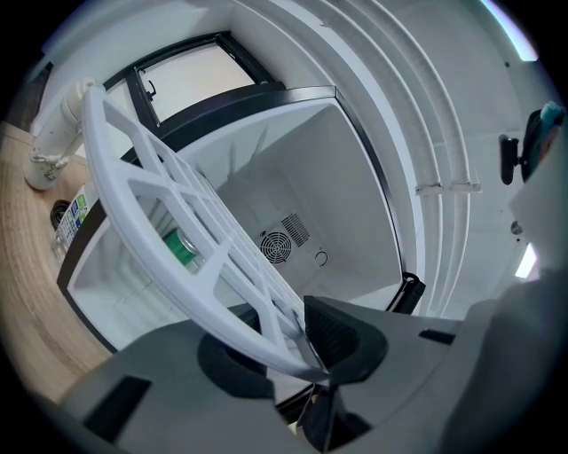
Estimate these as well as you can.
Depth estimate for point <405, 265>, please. Its depth is about 22.5 cm.
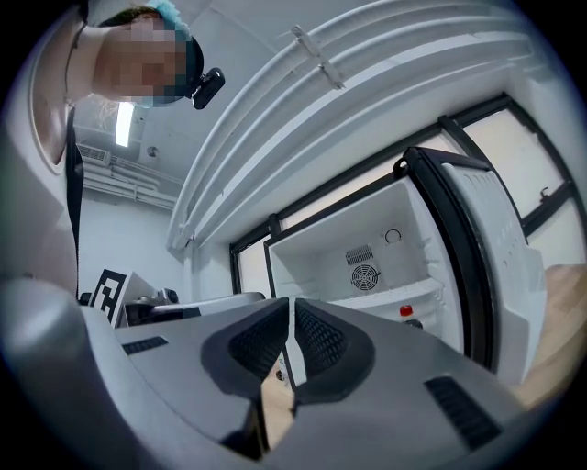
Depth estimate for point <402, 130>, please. Its depth is about 66.1 cm.
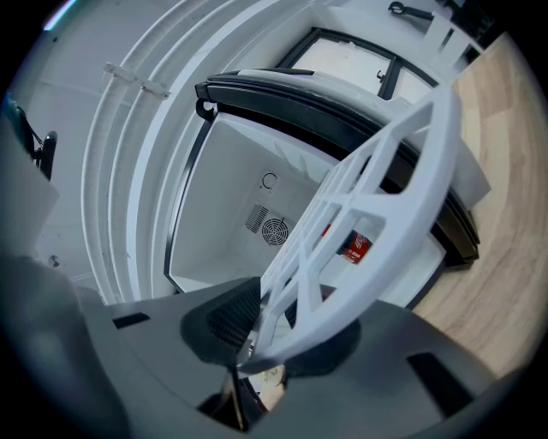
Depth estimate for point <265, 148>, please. Its depth is about 21.6 cm.
